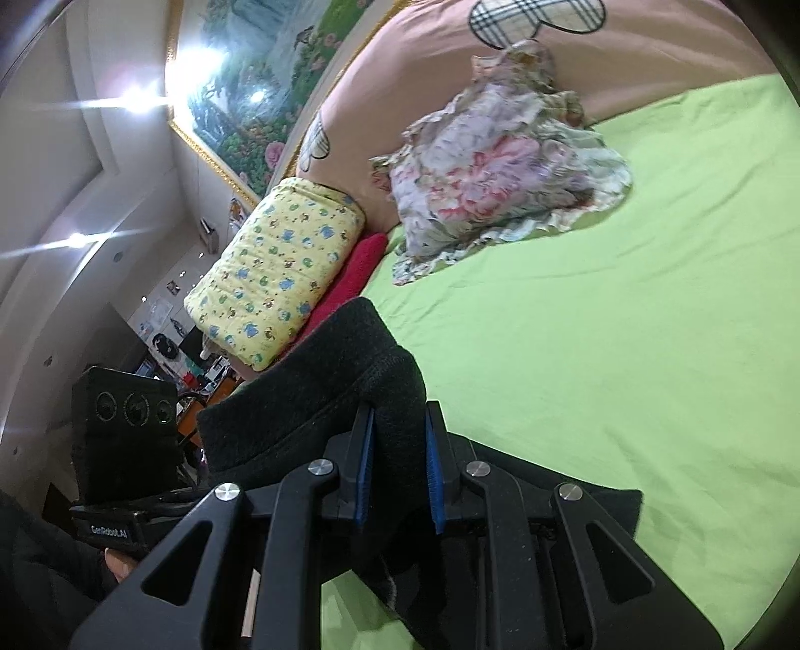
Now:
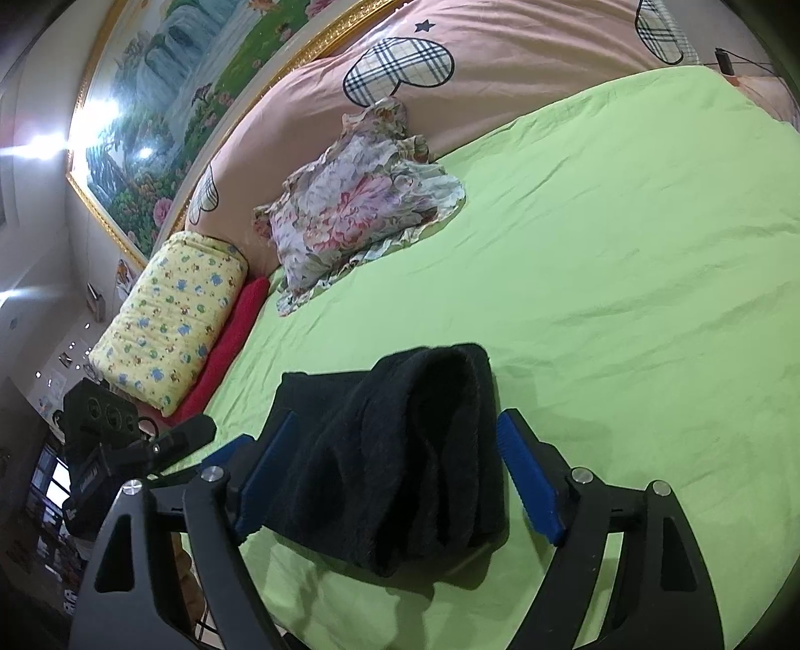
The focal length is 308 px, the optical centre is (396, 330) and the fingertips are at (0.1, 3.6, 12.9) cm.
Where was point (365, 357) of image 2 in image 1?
[489, 376]
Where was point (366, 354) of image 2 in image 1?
[491, 373]
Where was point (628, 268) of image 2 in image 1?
out of view
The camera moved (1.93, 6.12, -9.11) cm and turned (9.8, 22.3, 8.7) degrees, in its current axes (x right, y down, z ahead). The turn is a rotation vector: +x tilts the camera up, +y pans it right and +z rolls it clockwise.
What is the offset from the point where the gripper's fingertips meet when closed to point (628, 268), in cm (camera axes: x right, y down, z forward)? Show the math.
Same point in image 1: out of view, so can't triangulate
Depth ≈ 18.0 cm
Right of the camera ≈ 17.5 cm
Down from the camera ≈ -4.6 cm
From the fingertips = (right, down, depth) − fingertips = (17.5, -4.6, 18.0) − (0.1, 3.6, 12.9) = (17.4, -8.2, 5.1) cm
Is that point where the fingertips would close? no
